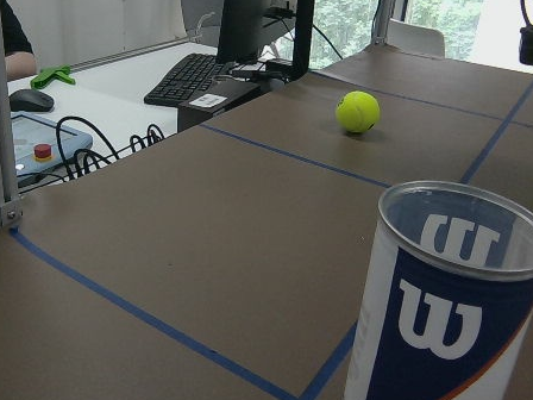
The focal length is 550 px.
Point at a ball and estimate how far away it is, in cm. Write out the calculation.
Location: (356, 112)
Opposite edges: (343, 96), (372, 126)
Span in pixels = sqrt((372 - 343)**2 + (126 - 96)**2) = 42 px
Real span ~ 6.6 cm
Distance = focal length * real span / span in pixels = 550 * 6.6 / 42 = 86.4 cm
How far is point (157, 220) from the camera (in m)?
0.641
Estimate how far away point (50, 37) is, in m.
2.729
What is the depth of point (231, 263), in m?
0.571
